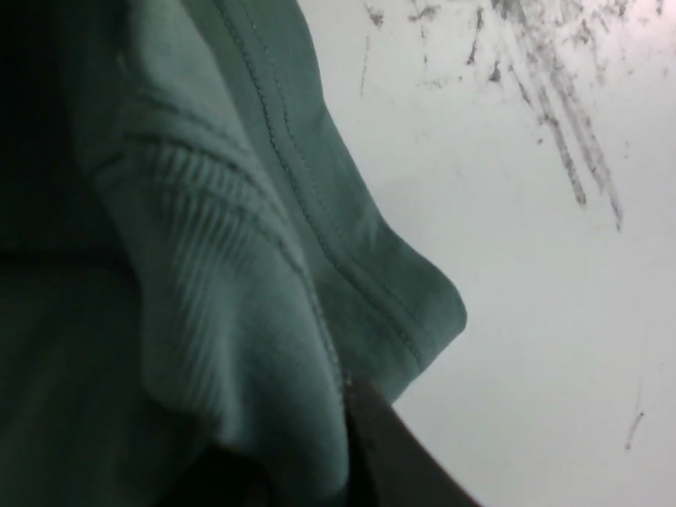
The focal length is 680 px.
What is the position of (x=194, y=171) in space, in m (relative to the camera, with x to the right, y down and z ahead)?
(-0.021, -0.012, 0.098)

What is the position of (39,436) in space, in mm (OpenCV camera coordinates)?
(-62, 38, 139)

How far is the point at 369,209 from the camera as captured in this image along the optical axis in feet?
0.694

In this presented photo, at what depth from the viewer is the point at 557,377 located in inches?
10.59

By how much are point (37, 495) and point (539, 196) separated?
0.192 m

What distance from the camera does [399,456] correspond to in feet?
0.289

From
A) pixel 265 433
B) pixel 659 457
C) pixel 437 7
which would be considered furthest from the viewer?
pixel 659 457

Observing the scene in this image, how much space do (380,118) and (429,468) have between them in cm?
14.9

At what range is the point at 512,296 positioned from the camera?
0.831 ft

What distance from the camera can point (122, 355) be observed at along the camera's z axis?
14.3 cm

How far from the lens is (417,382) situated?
9.31 inches

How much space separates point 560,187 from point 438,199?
55 millimetres

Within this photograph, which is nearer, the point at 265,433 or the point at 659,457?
the point at 265,433

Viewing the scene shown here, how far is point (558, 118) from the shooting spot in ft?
0.833

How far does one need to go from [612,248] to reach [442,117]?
9.7 centimetres

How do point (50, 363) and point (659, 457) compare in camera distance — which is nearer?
point (50, 363)

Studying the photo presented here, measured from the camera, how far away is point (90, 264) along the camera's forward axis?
0.482 feet

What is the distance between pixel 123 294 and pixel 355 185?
3.33 inches

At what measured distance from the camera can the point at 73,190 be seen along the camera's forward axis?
0.143 metres

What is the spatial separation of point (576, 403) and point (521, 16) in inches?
5.86

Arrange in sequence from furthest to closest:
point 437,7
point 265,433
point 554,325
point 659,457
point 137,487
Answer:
point 659,457 > point 554,325 > point 437,7 > point 137,487 > point 265,433

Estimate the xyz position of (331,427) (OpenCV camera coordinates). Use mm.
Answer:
(-1, 24, 96)

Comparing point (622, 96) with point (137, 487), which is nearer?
point (137, 487)
